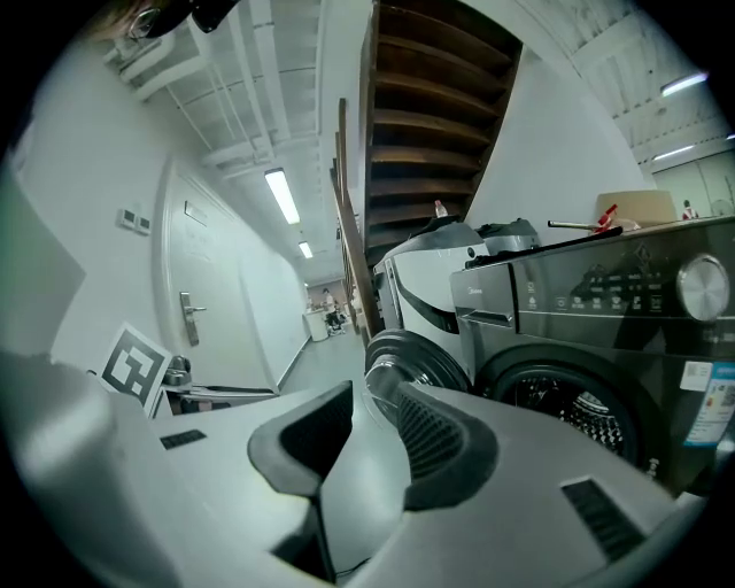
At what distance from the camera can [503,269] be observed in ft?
0.999

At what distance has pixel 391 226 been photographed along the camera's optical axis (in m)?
1.897

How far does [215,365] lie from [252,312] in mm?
973

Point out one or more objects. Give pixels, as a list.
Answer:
- door (419, 361)

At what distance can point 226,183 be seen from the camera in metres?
1.617

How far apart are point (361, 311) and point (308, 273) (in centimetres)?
249.9

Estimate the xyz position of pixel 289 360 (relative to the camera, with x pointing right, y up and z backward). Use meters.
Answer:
(-1.379, -1.092, -2.740)

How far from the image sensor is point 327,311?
4.297m

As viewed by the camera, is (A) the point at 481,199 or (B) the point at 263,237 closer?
(A) the point at 481,199

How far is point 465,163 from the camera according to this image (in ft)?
4.657

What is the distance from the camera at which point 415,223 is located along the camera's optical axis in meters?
1.897

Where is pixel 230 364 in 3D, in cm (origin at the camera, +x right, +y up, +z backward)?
(-124.3, -60.5, -124.2)

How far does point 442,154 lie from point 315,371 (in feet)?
10.493

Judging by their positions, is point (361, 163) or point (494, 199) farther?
point (494, 199)

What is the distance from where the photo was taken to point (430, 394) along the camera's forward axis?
8.0 cm

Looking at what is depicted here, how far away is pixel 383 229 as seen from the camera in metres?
1.886

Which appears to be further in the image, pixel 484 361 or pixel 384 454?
pixel 384 454

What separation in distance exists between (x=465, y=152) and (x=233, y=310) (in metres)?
2.950
